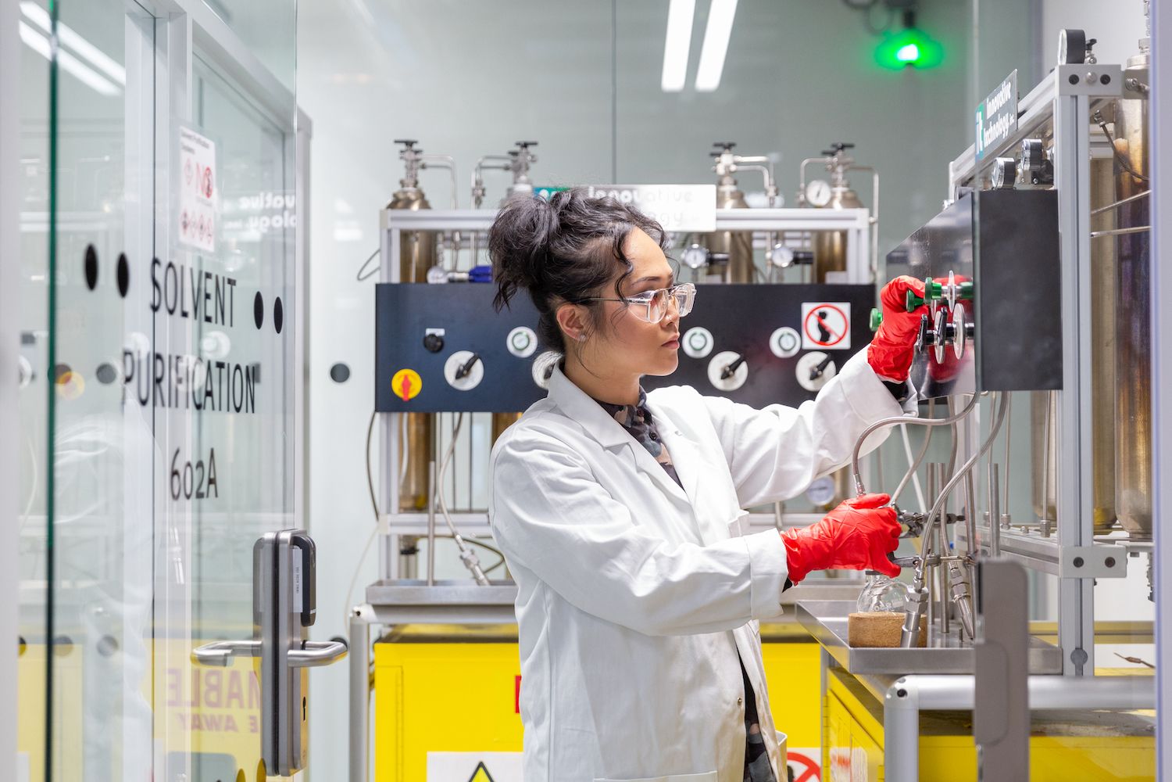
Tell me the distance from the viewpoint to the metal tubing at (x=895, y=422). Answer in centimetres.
Close to 210 cm.
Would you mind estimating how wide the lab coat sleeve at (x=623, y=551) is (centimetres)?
My estimate is 15 cm.
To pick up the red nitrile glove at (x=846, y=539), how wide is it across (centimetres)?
That'd be about 8 cm.
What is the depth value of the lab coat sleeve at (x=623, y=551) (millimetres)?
Somewhere near 1995 mm.
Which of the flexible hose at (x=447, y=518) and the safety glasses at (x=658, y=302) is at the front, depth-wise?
The safety glasses, it seems.
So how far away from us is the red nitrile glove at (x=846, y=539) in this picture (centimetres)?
Depth: 197 cm.
